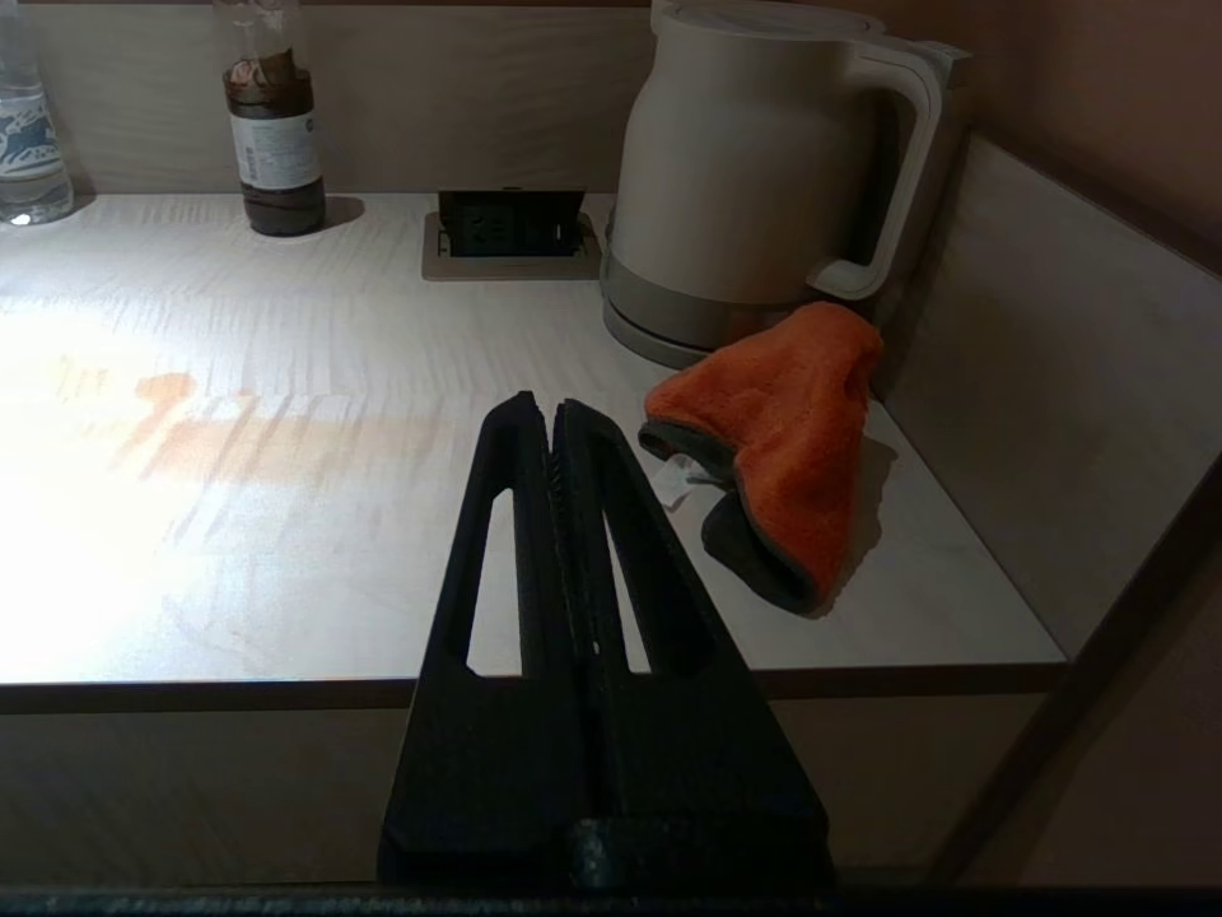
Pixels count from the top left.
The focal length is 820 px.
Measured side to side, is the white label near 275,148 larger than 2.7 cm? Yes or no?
Yes
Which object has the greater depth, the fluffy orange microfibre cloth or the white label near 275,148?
The white label
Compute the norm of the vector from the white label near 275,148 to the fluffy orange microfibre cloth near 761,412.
Roughly 42.8 cm
